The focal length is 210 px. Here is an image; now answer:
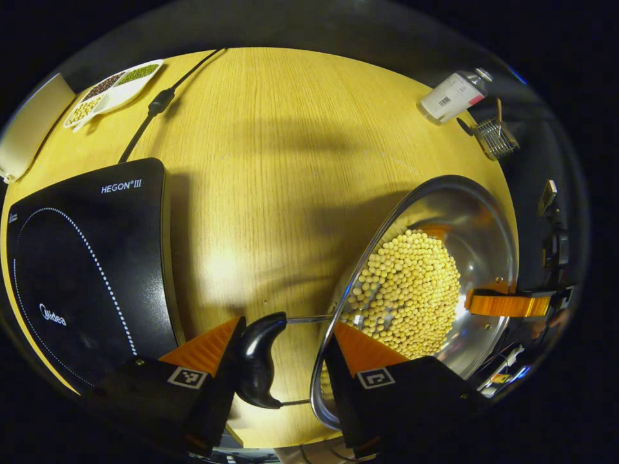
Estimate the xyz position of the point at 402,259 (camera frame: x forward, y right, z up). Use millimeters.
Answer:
(192, 95, -30)

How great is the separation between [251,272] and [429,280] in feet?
0.618

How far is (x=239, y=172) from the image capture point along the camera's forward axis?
158 mm

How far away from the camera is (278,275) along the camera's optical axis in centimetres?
15.5

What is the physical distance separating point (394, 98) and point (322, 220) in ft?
0.868

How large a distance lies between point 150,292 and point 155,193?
0.210ft

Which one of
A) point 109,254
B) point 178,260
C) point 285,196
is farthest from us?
point 285,196

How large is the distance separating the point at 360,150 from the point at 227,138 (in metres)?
0.133

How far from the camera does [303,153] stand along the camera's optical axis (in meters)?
0.177

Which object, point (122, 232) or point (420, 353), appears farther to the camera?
point (420, 353)

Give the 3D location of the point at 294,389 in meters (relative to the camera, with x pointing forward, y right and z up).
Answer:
(0.144, -0.008, -0.174)

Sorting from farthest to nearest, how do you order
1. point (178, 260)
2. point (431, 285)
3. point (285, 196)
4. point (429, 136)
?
1. point (429, 136)
2. point (431, 285)
3. point (285, 196)
4. point (178, 260)

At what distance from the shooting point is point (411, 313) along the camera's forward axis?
0.182 meters

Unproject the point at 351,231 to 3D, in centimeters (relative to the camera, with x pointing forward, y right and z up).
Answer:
(17.9, 3.7, 0.1)

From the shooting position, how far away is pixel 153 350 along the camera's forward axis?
77 millimetres

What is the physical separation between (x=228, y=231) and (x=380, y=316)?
0.162 m

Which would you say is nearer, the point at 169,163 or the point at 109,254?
the point at 109,254

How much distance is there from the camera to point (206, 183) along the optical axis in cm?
14.9

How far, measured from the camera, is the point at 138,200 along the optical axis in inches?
3.42

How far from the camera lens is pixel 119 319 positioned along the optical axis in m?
0.072

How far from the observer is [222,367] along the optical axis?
0.239ft

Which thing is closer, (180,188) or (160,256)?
(160,256)

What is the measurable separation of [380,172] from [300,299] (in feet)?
0.526
